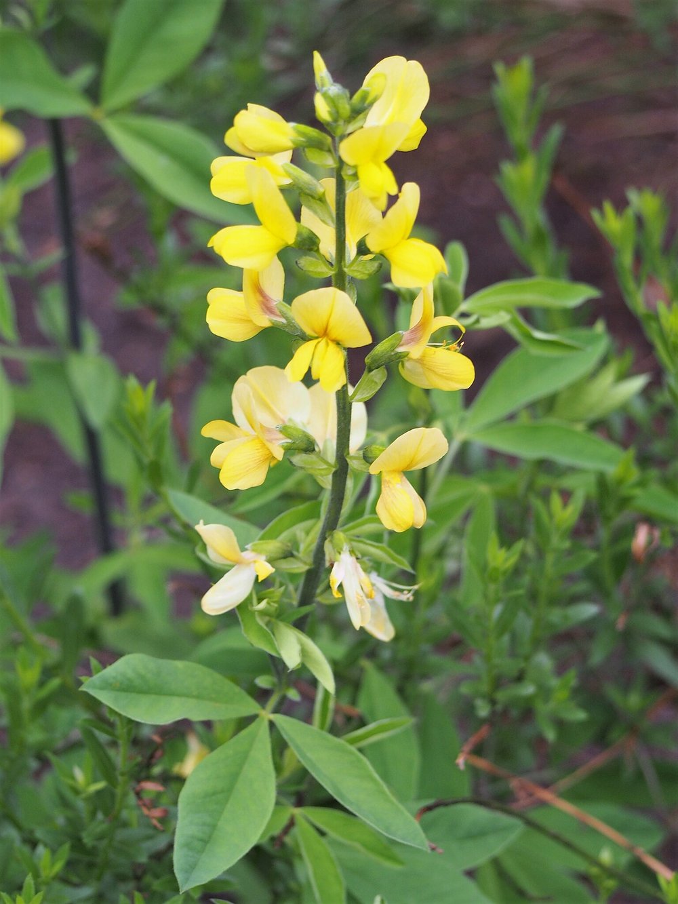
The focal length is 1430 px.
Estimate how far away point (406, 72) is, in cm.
47.3
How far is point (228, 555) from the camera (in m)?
0.503
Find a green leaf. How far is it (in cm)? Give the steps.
Position in the image: (167, 691)
Endpoints: (88, 681), (257, 703)
Apparent size = √((257 − 88)² + (703 − 681)²) = 170 px
True size ≈ 6.2 cm
Depth = focal length × true size / apparent size = 1430 × 6.2 / 170 = 52.2 cm
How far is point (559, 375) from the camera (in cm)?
68.2
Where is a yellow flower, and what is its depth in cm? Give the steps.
Position in the image: (388, 125)
Endpoints: (366, 193), (408, 60)
Apparent size = √((408 − 366)² + (193 − 60)²) = 139 px
True size ≈ 4.6 cm
Depth = focal length × true size / apparent size = 1430 × 4.6 / 139 = 47.3 cm
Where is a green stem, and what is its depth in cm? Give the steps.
Position in the image: (343, 414)
Endpoints: (310, 602), (339, 157)
Apparent size = √((339 − 310)² + (602 − 157)²) = 446 px
True size ≈ 15.6 cm
Depth = focal length × true size / apparent size = 1430 × 15.6 / 446 = 50.0 cm
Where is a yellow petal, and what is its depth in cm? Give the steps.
Position in the image: (271, 206)
Endpoints: (253, 166), (289, 244)
Apparent size = √((289 − 253)² + (244 − 166)²) = 86 px
True size ≈ 2.8 cm
Depth = focal length × true size / apparent size = 1430 × 2.8 / 86 = 46.6 cm
